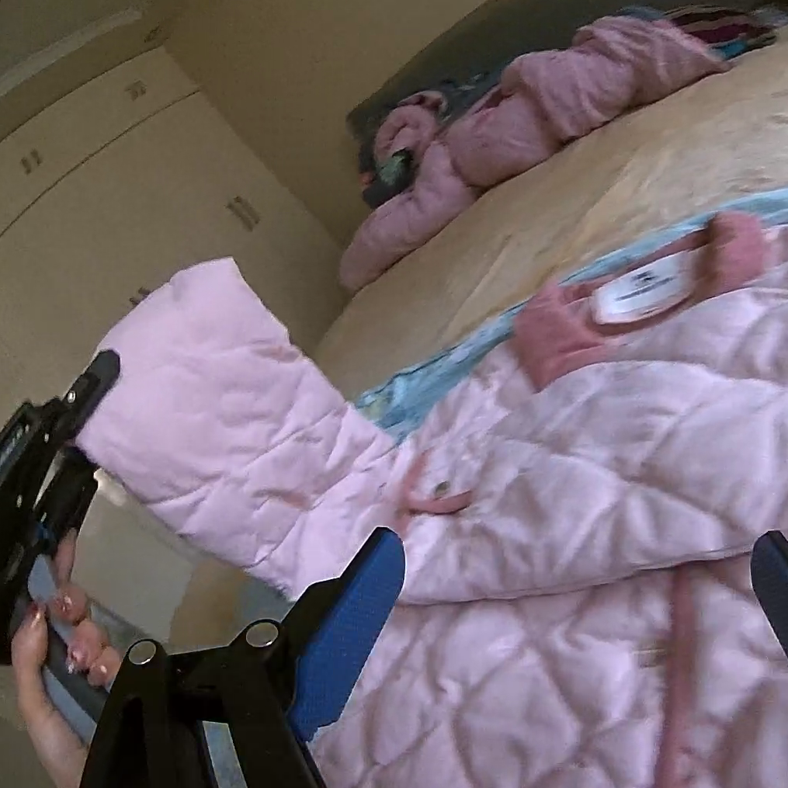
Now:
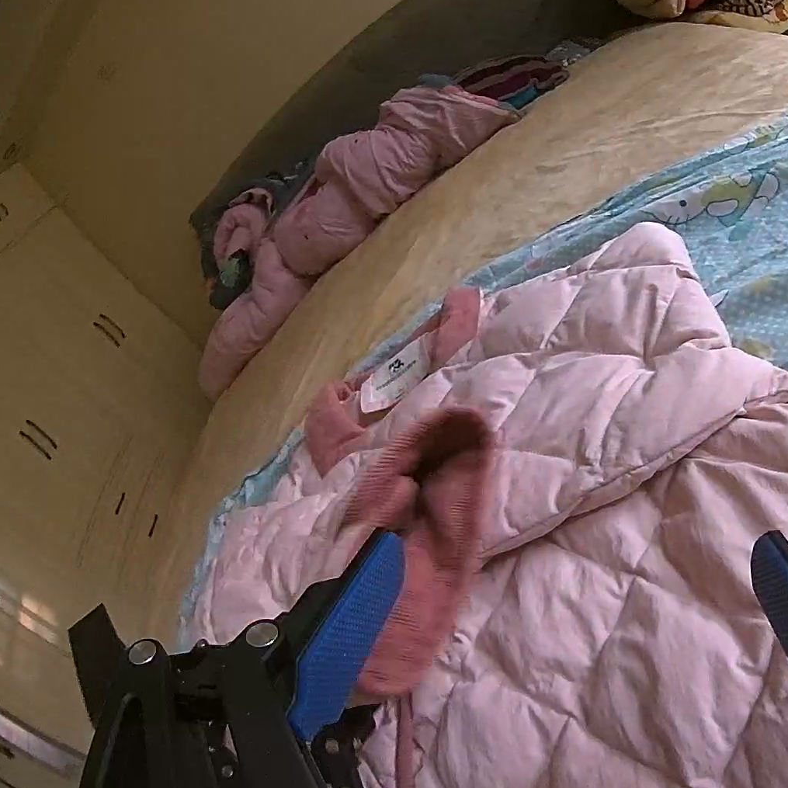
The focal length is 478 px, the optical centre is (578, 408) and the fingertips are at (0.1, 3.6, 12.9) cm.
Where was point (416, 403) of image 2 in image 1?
[720, 317]
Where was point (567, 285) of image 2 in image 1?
out of view
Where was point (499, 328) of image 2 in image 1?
out of view
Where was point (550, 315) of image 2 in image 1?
out of view
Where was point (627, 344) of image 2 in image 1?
out of view
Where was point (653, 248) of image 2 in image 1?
out of view
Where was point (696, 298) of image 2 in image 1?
out of view
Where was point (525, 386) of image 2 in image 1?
out of view
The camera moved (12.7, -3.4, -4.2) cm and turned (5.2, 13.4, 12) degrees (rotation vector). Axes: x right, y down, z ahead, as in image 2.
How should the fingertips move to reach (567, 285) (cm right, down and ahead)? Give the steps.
Same point in image 1: out of view, so can't triangulate
Estimated depth ≈ 32.4 cm
Right of the camera ≈ -0.8 cm
Down from the camera ≈ -8.5 cm
From the fingertips = (right, down, depth) − fingertips = (-0.8, -8.5, 32.4) − (0.1, 3.6, 12.9) = (-0.9, -12.1, 19.5) cm
Between the fingers? no
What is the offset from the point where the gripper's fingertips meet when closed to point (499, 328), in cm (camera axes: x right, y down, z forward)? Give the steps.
Same point in image 1: out of view, so can't triangulate
Estimated depth ≈ 32.9 cm
Right of the camera ≈ -5.6 cm
Down from the camera ≈ -5.6 cm
From the fingertips = (right, down, depth) − fingertips = (-5.6, -5.6, 32.9) − (0.1, 3.6, 12.9) = (-5.7, -9.2, 20.0) cm
Between the fingers? no
